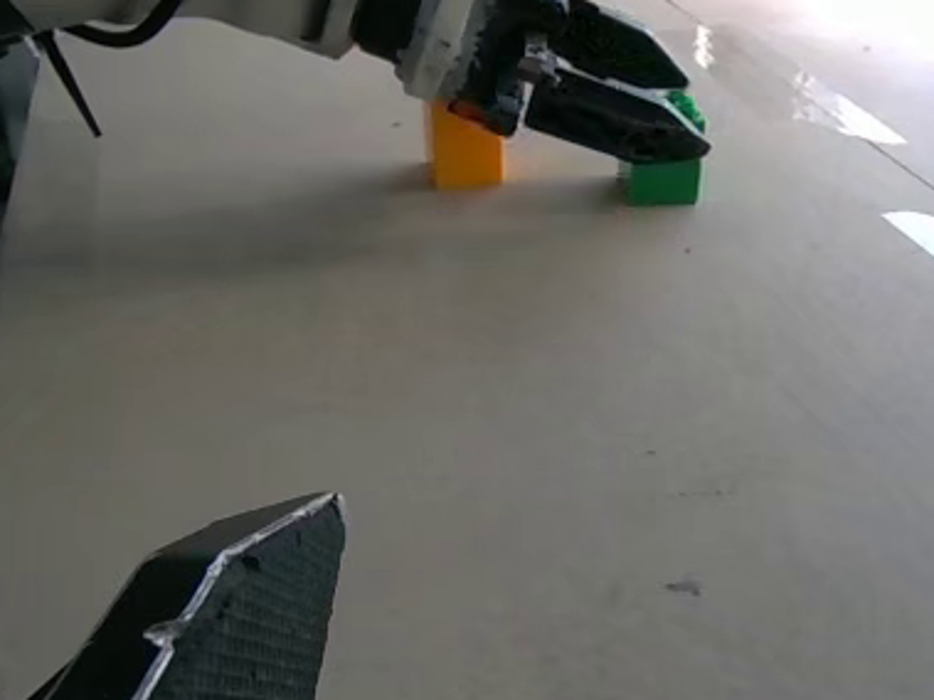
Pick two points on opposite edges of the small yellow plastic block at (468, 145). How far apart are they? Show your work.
Actual size ≈ 3.2 cm
Opposite edges: (427, 145), (503, 145)
Apparent size = 503 - 427 = 76 px
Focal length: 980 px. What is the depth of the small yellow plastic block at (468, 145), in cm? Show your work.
Distance from the camera = focal length * actual size / apparent size = 980 * 3.2 / 76 = 41.3 cm
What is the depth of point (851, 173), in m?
0.45
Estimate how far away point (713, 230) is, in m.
0.40
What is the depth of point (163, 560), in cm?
7.8
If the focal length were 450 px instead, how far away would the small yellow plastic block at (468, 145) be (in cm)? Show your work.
Distance from the camera = focal length * actual size / apparent size = 450 * 3.2 / 76 = 18.9 cm
